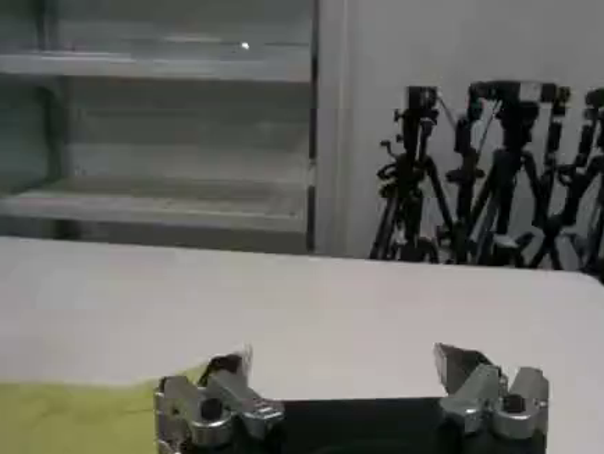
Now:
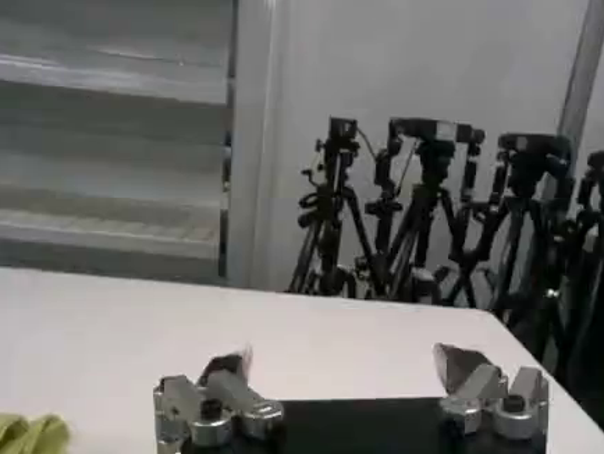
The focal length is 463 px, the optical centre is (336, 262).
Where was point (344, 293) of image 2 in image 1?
[425, 261]
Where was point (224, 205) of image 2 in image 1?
[311, 181]
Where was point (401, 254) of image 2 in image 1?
[482, 221]
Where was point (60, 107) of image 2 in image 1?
[151, 97]
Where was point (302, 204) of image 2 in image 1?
[381, 175]
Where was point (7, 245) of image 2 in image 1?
[112, 228]
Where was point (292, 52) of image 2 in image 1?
[364, 23]
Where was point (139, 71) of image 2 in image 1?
[220, 56]
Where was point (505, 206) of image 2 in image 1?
[594, 167]
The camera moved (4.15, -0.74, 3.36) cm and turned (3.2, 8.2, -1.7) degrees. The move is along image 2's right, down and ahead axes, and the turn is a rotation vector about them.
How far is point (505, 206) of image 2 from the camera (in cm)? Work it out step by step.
Match in image 1: (594, 167)
Lens distortion: small
Corrected for the turn = (594, 167) rotated by (-3.2, -8.2, 1.7) degrees = (513, 205)
Parallax in x = 513 - 505 = 8 px, too small to triangulate
Depth by eye ≈ 133.0 cm
